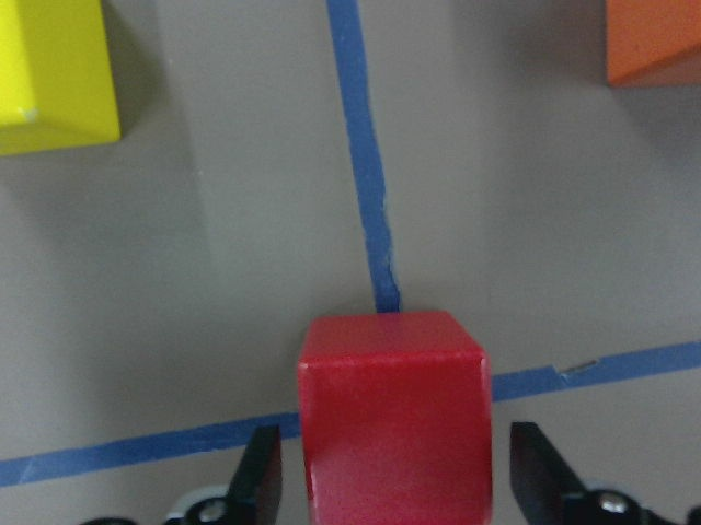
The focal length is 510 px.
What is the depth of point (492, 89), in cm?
16.4
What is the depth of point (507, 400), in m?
0.18
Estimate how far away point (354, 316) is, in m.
0.17
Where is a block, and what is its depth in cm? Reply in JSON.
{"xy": [393, 406], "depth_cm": 13.0}
